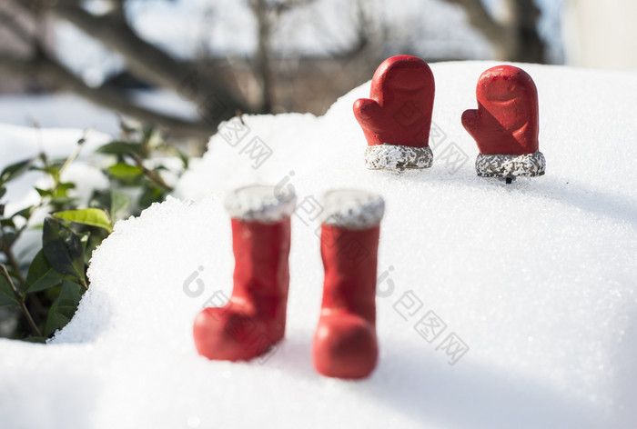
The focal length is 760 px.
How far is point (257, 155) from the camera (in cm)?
47.9
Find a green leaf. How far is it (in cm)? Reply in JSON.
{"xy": [63, 248], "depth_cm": 35.8}
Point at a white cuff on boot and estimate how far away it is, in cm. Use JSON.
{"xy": [260, 204], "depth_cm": 26.8}
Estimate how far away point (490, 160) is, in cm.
36.1
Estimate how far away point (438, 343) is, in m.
0.284
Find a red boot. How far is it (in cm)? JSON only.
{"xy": [348, 285], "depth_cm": 27.6}
